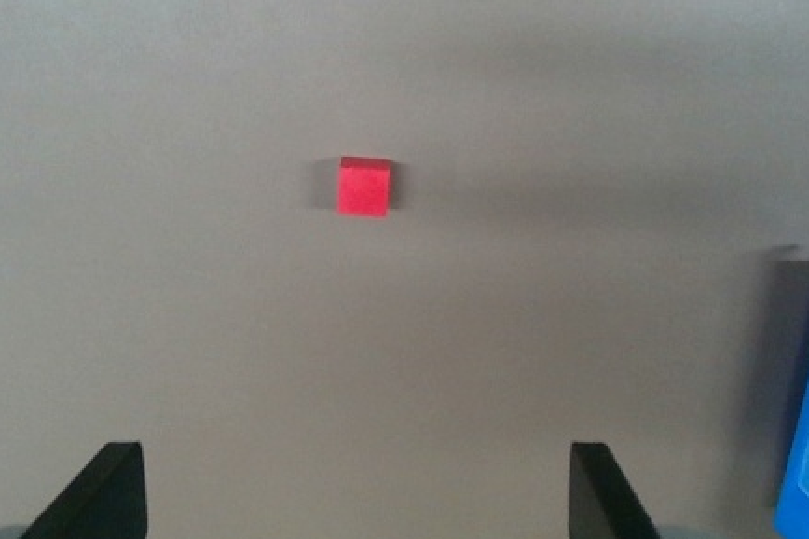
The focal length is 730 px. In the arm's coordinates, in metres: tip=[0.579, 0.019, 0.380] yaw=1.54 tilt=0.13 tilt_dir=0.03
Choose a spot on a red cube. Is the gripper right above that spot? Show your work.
Red cube: at (364, 181)
Going straight down, the gripper lands at: (385, 199)
Offset right in the image ≈ -0.013 m
Offset up in the image ≈ 0.013 m
Image right, in the arm's axes = (cos(yaw), sin(yaw)) = (cos(1.54), sin(1.54)) = (0.031, 1.000)
Image up, in the arm's axes = (-sin(yaw), cos(yaw)) = (-1.000, 0.031)
Move = offset right × image right + offset up × image up = -0.013 × (0.031, 1.000) + 0.013 × (-1.000, 0.031) = (-0.013, -0.013) m
New position = tip + move = (0.579, 0.019) + (-0.013, -0.013) = (0.566, 0.006) m
Distance to move = √((-0.013)² + (-0.013)²) = 0.018 m
Lined up (within 0.02 m)? 0.018 < 0.02, so yes
